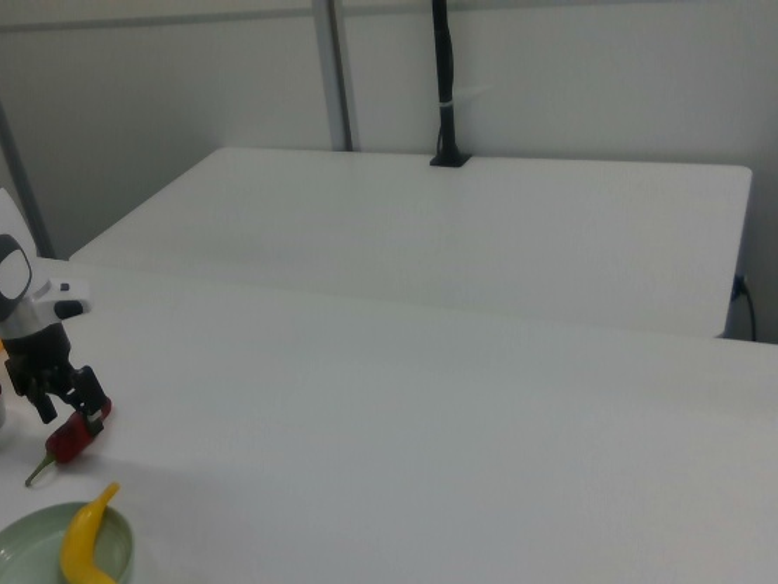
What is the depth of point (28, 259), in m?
1.022
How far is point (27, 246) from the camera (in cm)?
101.8
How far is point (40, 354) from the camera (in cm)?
106.8
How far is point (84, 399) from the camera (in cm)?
108.9
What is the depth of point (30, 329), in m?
1.043
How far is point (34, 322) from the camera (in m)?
1.042
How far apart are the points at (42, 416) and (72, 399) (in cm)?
9.8
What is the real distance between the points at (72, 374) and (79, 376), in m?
0.014
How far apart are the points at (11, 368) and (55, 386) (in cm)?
8.6
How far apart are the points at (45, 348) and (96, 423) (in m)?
0.125
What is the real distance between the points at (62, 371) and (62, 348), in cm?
2.9
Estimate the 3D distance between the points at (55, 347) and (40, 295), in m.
0.075
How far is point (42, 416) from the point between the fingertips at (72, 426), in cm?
4.6
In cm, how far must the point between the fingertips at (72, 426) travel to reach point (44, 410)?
4.8
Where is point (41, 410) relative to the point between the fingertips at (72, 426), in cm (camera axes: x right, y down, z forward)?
-4.4, -2.1, 0.6
